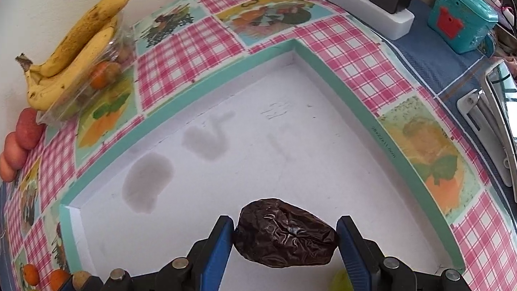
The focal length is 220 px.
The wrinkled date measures 3.2 centimetres across.
